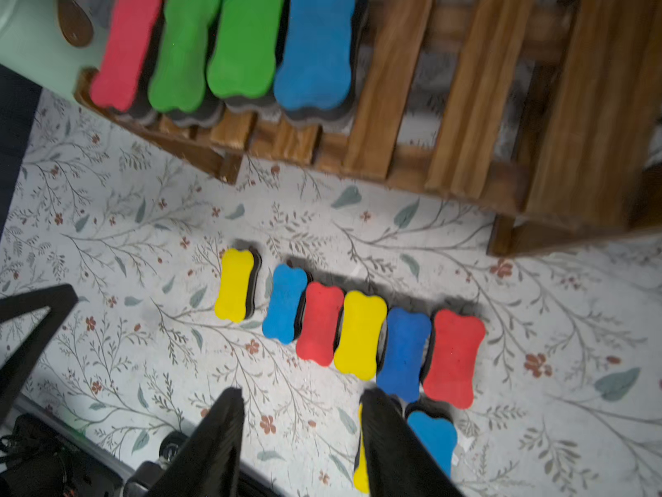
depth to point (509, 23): 13.0 centimeters
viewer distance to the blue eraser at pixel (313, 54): 13.1 centimeters
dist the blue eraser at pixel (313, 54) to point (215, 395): 32.0 centimeters
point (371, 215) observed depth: 28.9 centimeters
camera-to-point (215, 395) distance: 30.4 centimeters
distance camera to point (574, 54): 12.4 centimeters
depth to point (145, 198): 35.1 centimeters
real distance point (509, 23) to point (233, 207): 27.8 centimeters
